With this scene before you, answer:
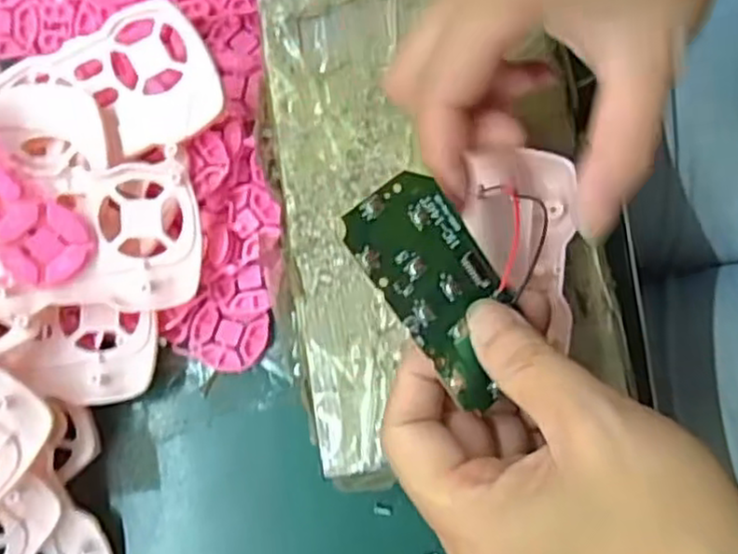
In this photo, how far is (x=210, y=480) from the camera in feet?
0.959

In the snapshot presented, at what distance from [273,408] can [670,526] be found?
0.564 ft

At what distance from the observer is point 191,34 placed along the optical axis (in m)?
0.292

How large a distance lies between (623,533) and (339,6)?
0.772 feet

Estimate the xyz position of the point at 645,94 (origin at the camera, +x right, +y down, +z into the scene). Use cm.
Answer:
(7.9, -5.2, 19.6)

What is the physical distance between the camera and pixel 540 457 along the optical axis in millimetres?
189

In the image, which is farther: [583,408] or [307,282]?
[307,282]

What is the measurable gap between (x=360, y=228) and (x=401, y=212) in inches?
0.57

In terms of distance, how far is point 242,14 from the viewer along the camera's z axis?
0.326 meters

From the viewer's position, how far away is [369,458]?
261mm

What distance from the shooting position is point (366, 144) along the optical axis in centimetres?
28.8

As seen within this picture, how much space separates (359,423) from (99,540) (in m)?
0.113

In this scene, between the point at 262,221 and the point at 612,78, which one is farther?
the point at 262,221

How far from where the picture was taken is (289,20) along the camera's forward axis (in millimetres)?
302

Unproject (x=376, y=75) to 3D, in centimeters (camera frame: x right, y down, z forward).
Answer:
(0.4, -8.3, 29.4)

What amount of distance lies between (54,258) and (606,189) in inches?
7.83

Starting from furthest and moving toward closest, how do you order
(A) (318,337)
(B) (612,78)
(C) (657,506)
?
(A) (318,337) > (B) (612,78) > (C) (657,506)

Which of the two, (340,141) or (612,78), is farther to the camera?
(340,141)

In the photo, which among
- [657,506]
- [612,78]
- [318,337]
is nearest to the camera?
[657,506]

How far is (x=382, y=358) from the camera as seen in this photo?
0.269 meters

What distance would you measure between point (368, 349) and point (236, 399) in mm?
64

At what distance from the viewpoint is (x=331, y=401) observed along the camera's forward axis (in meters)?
0.267

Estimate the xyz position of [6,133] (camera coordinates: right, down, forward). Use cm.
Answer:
(-13.4, -5.3, 28.0)
